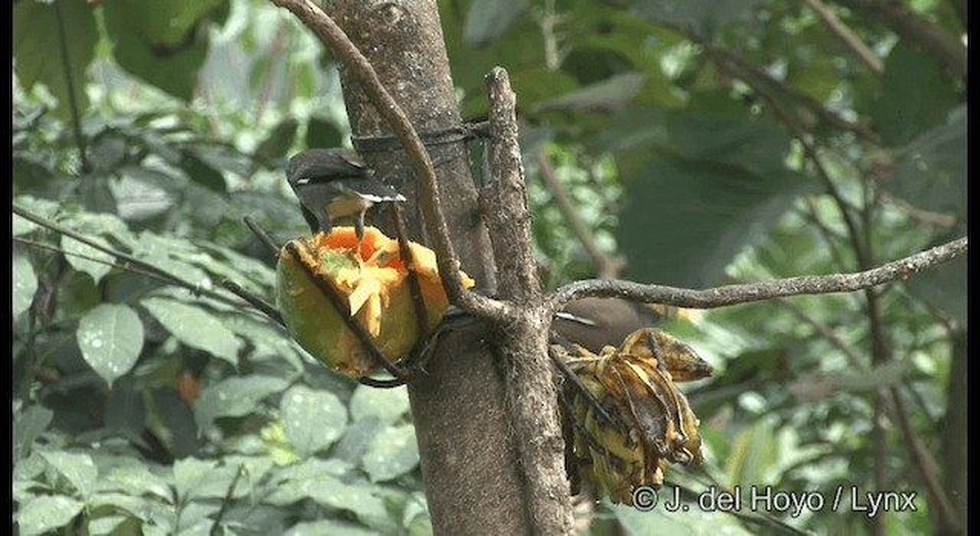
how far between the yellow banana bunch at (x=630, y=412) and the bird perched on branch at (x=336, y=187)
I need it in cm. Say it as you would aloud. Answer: Thirty-three centimetres
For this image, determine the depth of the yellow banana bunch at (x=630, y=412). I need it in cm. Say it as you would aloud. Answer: One hundred eighty-eight centimetres
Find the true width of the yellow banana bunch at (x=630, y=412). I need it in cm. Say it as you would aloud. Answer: Thirteen centimetres
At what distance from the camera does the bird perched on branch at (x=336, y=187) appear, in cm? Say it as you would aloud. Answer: One hundred eighty-five centimetres
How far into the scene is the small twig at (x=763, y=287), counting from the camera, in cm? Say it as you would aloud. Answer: One hundred eighty-nine centimetres
